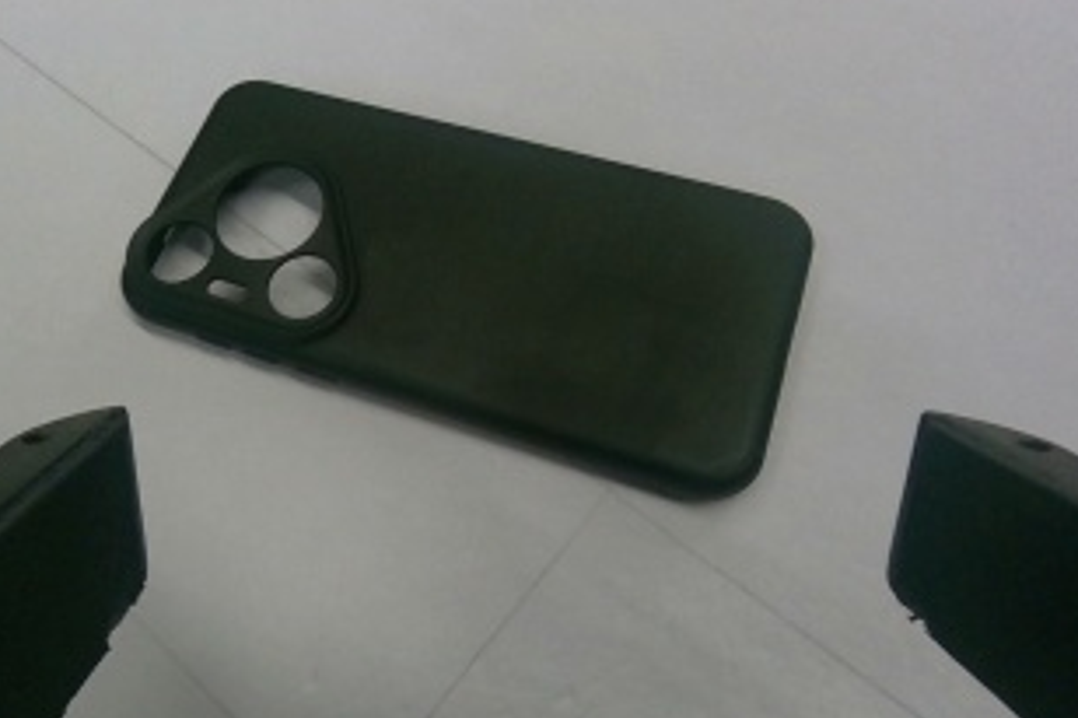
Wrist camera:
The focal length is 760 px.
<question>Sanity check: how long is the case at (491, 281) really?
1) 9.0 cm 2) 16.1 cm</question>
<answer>2)</answer>
